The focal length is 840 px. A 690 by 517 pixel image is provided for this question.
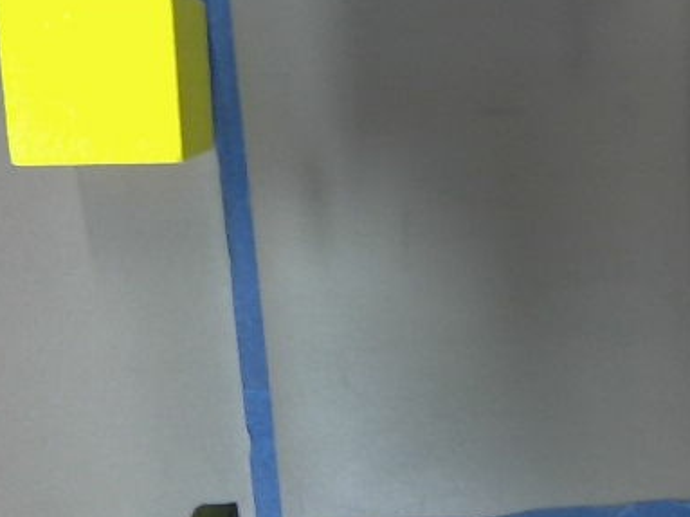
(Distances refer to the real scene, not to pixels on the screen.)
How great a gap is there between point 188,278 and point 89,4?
0.104 m

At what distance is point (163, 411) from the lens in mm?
315

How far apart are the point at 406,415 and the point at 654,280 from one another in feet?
0.343

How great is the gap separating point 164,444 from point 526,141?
172 millimetres

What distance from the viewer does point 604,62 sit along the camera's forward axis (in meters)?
0.285

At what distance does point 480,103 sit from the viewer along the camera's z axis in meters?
0.290

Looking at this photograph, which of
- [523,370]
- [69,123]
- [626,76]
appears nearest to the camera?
[69,123]

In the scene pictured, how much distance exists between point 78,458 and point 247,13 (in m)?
0.173

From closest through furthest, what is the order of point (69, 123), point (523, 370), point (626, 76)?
1. point (69, 123)
2. point (626, 76)
3. point (523, 370)

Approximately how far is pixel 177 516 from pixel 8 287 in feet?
0.342

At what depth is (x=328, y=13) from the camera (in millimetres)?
286

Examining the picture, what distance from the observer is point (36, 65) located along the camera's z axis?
24.4cm

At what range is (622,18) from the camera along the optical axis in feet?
0.926

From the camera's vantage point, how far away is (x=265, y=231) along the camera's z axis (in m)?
0.301

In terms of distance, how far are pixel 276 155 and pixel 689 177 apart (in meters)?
0.148

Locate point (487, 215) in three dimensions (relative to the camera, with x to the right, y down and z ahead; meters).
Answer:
(0.051, -0.016, 0.297)

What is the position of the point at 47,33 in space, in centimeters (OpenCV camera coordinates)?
(-8.4, -6.4, 24.2)

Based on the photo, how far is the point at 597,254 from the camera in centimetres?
29.8

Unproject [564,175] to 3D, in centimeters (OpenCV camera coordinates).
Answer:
(7.9, -3.0, 29.3)

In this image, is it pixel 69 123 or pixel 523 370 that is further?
pixel 523 370

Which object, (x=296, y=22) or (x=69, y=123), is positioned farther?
(x=296, y=22)

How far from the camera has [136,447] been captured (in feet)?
1.044

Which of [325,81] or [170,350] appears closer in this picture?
[325,81]
